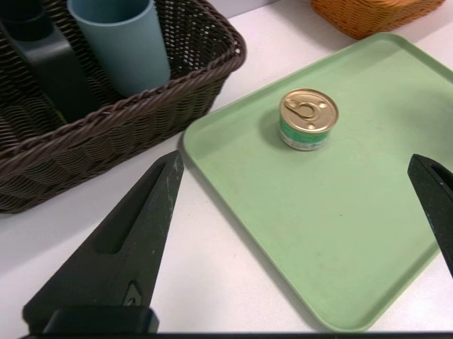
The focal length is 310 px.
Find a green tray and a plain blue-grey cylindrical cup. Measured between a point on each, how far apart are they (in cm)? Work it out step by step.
Green tray: pixel (322, 203), depth ≈ 31.8 cm
Plain blue-grey cylindrical cup: pixel (132, 22), depth ≈ 26.9 cm
Offset in the image plane ≈ 24.4 cm
Depth offset = 31.8 - 26.9 = 4.9 cm
Distance = √(offset in the image plane² + depth offset²) = √(24.4² + 4.9²) = 24.9 cm
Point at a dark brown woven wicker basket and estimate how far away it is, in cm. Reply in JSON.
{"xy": [36, 154], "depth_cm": 21.1}
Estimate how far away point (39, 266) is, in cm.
26.4
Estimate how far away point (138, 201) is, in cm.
9.2
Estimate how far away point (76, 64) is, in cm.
26.3
